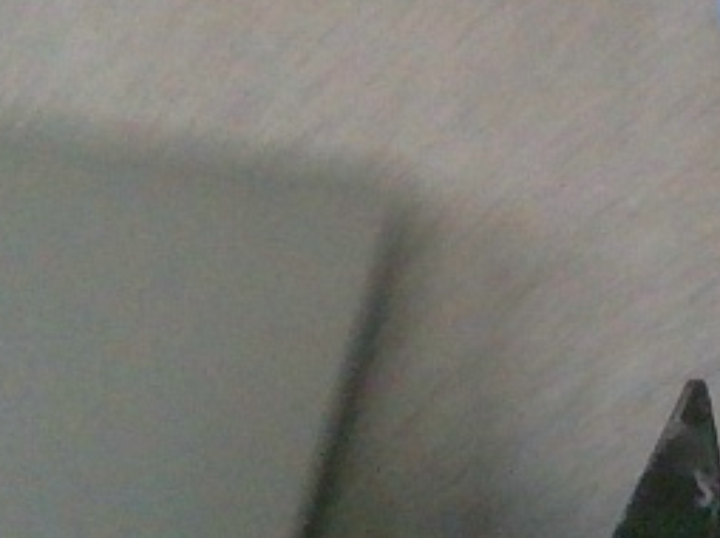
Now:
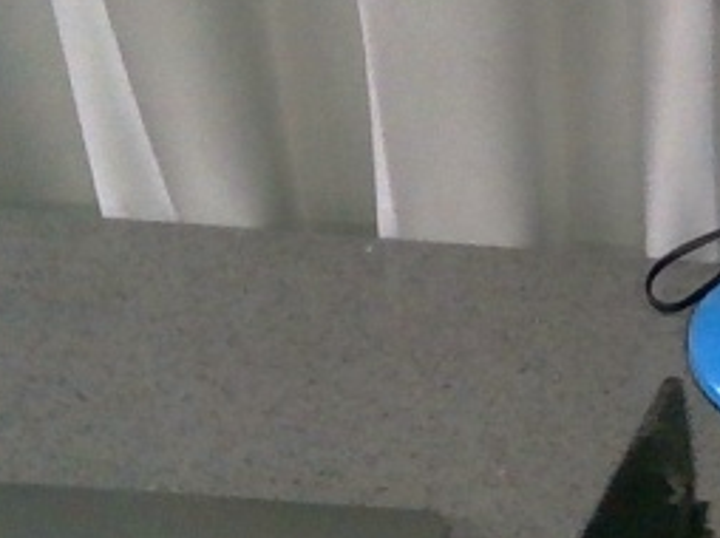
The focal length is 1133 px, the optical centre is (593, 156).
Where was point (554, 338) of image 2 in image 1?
out of view
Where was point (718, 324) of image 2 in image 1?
out of view
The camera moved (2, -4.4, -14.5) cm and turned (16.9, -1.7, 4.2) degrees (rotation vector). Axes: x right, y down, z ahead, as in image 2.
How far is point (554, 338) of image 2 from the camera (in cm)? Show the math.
Same point in image 1: out of view, so can't triangulate
Estimated depth ≈ 59.4 cm
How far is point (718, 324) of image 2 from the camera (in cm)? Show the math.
Same point in image 1: out of view, so can't triangulate
Estimated depth ≈ 57.6 cm
